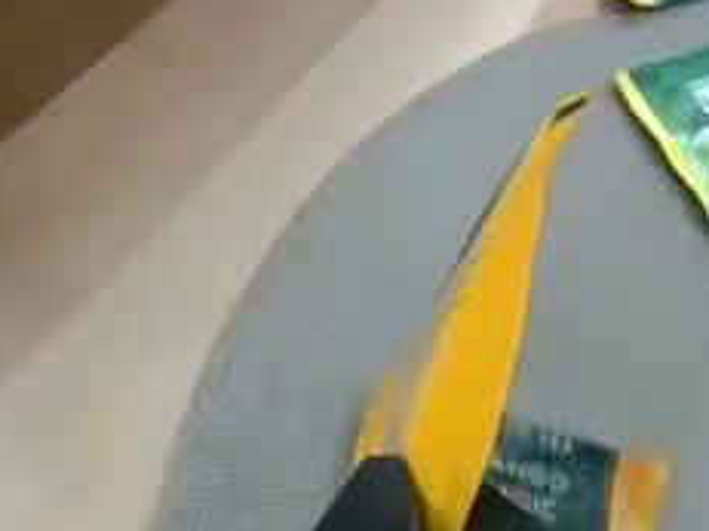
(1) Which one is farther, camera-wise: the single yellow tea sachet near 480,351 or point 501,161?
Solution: Given the single yellow tea sachet near 480,351 and point 501,161, the farther one from the lens is point 501,161.
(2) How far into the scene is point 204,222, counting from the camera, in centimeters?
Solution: The camera is separated from point 204,222 by 21.6 centimeters.
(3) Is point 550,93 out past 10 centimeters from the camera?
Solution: yes
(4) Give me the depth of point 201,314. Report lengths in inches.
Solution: The camera sees point 201,314 at a depth of 8.1 inches.
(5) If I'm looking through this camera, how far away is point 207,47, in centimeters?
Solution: The camera is separated from point 207,47 by 23.8 centimeters.
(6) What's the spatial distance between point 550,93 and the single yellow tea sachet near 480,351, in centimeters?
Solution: The estimated distance from the single yellow tea sachet near 480,351 to point 550,93 is 16.4 centimeters.
